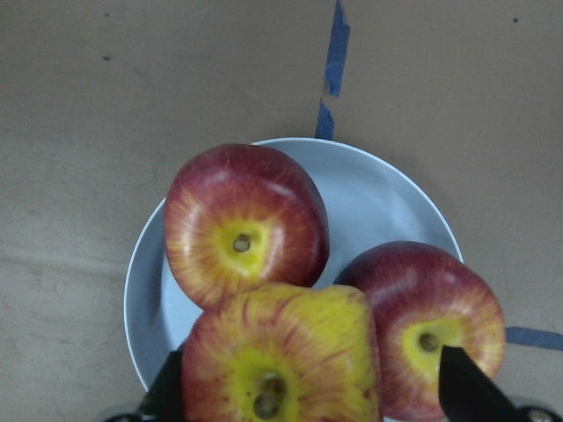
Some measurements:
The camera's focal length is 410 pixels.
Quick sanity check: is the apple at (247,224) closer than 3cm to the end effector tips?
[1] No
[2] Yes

[1]

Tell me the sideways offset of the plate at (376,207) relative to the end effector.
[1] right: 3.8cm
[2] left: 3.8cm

[1]

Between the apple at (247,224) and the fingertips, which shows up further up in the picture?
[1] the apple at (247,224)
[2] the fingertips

[1]

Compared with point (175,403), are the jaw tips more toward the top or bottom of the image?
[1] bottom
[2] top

[2]

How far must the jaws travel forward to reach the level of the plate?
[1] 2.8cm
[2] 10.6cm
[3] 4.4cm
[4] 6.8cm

[4]

